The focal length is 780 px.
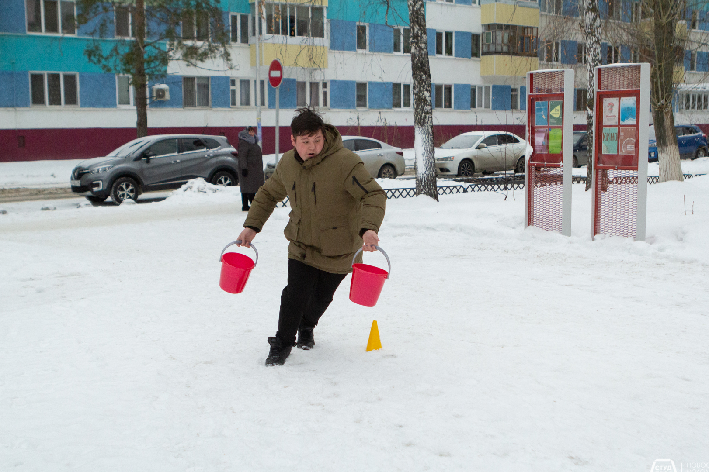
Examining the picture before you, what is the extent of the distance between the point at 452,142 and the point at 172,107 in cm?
1269

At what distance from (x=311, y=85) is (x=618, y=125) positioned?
89.1ft

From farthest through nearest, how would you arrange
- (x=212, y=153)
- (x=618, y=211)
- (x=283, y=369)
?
1. (x=212, y=153)
2. (x=618, y=211)
3. (x=283, y=369)

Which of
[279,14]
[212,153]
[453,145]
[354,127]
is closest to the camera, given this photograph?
[279,14]

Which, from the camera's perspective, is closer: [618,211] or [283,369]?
[283,369]

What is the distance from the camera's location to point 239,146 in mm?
15028

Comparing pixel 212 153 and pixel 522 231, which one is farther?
pixel 212 153

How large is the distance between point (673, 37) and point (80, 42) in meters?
21.7

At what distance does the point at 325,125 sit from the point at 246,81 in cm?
3051

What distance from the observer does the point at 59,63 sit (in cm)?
2959

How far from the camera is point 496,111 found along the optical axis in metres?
41.6

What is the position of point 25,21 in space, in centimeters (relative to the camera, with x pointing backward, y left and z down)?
(-2880, 1217, -796)

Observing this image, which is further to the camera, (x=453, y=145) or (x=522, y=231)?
(x=453, y=145)

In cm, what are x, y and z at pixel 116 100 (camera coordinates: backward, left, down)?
(-3085, 943, -537)

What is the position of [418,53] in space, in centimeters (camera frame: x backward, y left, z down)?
(-1455, -118, -340)

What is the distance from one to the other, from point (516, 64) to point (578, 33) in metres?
4.32

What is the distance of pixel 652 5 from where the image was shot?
17689mm

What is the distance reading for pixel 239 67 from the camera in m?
33.8

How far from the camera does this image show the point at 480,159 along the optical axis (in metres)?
24.8

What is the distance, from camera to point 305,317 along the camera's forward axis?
543 centimetres

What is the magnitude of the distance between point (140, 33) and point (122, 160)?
356 inches

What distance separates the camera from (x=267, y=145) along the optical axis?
34.1 metres

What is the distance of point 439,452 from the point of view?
3.67 metres
